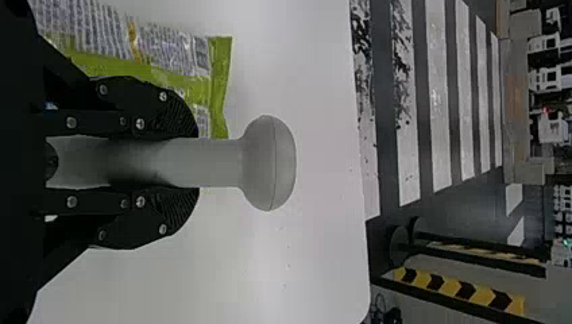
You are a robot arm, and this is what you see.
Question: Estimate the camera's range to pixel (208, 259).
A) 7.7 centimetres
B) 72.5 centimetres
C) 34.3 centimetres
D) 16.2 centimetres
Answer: C)

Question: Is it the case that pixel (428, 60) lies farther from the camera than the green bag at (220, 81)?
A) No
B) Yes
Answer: B)

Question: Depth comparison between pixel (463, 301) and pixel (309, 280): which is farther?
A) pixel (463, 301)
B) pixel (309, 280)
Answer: A)

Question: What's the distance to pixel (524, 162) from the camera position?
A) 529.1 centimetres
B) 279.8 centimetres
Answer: A)

